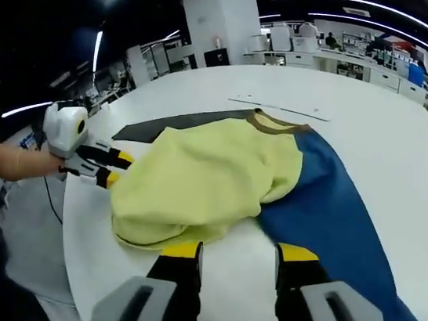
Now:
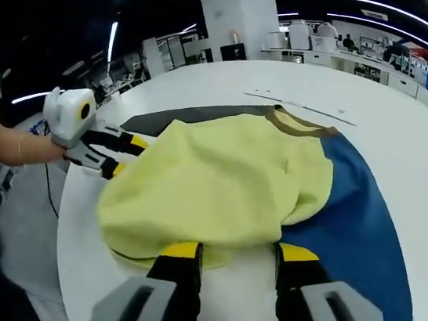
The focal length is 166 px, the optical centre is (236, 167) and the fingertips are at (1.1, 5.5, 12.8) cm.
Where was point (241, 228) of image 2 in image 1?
[229, 208]
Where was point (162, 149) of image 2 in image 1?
[160, 152]
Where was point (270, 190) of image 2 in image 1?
[251, 178]
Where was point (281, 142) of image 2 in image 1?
[259, 140]
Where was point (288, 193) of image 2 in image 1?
[265, 179]
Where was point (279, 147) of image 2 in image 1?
[258, 144]
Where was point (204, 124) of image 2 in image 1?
[193, 129]
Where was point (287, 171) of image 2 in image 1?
[264, 163]
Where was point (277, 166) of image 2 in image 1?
[256, 159]
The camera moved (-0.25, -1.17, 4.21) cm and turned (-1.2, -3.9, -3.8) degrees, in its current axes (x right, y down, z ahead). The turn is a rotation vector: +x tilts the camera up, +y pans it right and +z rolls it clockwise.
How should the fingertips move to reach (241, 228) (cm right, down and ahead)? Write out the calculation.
Same point in image 1: (229, 208)
Lens distortion: too large to triangulate
Depth ≈ 11.6 cm
Right of the camera ≈ 0.4 cm
Down from the camera ≈ 4.5 cm
From the fingertips = (right, down, depth) - fingertips = (0.4, 4.5, 11.6) - (1.1, 5.5, 12.8) = (-0.7, -1.0, -1.2) cm
Would closing now pinch that exact spot? maybe
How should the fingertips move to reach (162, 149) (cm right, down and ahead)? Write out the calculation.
Same point in image 1: (160, 152)
Lens distortion: small
Corrected for the turn = (160, 152) rotated by (1.2, 3.9, 3.8) degrees = (174, 144)
Shift in x = 174 - 162 = 12 px
Pixels from centre = 174 - 236 = -62 px
Depth = (focal length · move right - pixels from centre · move ahead) / shift = (166 · (-0.25) - (-62) · 4.21) / 12 = (-41.5 - (-261.02)) / 12 = 219.52 / 12 = 18.3 cm
Right of the camera ≈ -8.8 cm
Down from the camera ≈ -2.2 cm
From the fingertips = (right, down, depth) - fingertips = (-8.8, -2.2, 18.3) - (1.1, 5.5, 12.8) = (-9.9, -7.7, 5.5) cm
Would closing now pinch that exact spot? no
